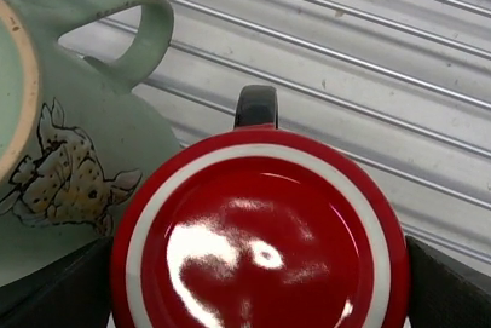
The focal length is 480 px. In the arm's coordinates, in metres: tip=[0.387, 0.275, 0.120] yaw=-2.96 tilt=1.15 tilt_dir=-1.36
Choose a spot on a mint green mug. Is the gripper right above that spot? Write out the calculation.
Mint green mug: pixel (9, 147)
Going straight down, the gripper lands at: (254, 242)
Error right in the picture ≈ -0.052 m
Error up in the picture ≈ 0.014 m
Picture right, in the arm's axes = (cos(yaw), sin(yaw)) = (cos(-2.96), sin(-2.96)) = (-0.984, -0.181)
Picture up, in the arm's axes = (-sin(yaw), cos(yaw)) = (0.181, -0.984)
Move = error right · picture right + error up · picture up = -0.052 · (-0.984, -0.181) + 0.014 · (0.181, -0.984) = (0.054, -0.004) m
Goal = tip + move = (0.387, 0.275) + (0.054, -0.004) = (0.441, 0.271) m
Length of the move = √(0.054² + (-0.004)²) = 0.054 m
Lined up (within 0.02 m)? 0.054 ≥ 0.02, so no
